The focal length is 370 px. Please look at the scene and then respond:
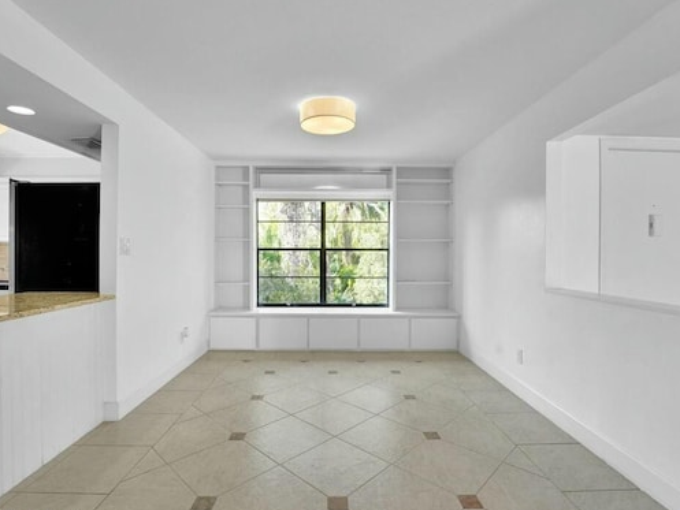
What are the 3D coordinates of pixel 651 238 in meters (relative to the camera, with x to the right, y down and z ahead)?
(2.40, -0.13, 2.92)

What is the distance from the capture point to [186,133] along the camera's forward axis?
3.99 metres

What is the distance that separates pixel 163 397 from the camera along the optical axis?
336 cm

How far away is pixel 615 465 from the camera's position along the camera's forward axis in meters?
2.30

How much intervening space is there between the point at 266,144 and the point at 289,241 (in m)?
1.65

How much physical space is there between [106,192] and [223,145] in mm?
1844

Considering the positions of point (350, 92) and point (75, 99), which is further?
point (350, 92)

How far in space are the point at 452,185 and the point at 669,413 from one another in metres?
3.84

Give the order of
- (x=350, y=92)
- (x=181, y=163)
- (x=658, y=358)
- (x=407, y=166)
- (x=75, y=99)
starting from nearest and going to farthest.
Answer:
1. (x=658, y=358)
2. (x=75, y=99)
3. (x=350, y=92)
4. (x=181, y=163)
5. (x=407, y=166)

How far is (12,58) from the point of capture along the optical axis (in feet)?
6.24

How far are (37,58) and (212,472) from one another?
257 cm

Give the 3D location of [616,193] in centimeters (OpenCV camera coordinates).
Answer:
(211, -47, 290)

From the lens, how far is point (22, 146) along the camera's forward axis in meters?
4.70

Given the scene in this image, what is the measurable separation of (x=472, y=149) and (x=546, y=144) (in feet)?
5.40

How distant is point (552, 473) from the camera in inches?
88.0

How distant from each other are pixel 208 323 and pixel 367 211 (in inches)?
109

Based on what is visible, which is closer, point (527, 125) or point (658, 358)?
point (658, 358)

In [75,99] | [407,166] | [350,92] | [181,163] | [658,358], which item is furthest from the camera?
[407,166]

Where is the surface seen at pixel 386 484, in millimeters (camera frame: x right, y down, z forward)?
(259, 1286, 2102)

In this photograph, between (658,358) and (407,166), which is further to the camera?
(407,166)

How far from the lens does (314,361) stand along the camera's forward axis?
454 centimetres

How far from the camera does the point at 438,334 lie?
198 inches

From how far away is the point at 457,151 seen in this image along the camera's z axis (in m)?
4.70
